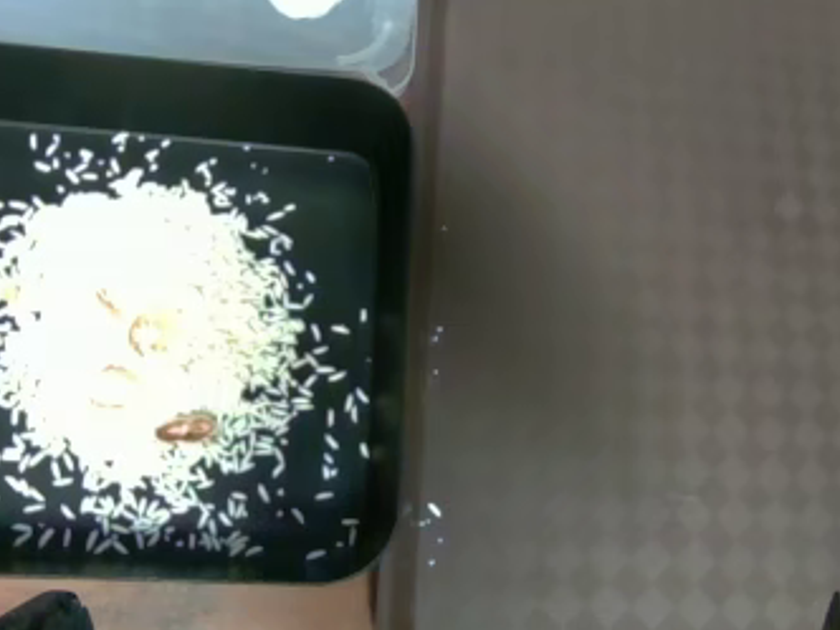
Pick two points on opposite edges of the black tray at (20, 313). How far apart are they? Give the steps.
Real size ≈ 18.9 cm
Edges: (15, 570), (26, 49)
Size in pixels = √((26 − 15)² + (570 − 49)²) = 521 px
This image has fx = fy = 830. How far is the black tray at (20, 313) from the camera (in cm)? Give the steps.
Distance = focal length × real size / size in pixels = 830 × 18.9 / 521 = 30.1 cm
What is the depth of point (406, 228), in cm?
31.2
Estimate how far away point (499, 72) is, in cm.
37.1
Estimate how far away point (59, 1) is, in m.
0.305
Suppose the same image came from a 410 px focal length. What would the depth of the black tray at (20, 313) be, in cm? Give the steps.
Distance = focal length × real size / size in pixels = 410 × 18.9 / 521 = 14.9 cm
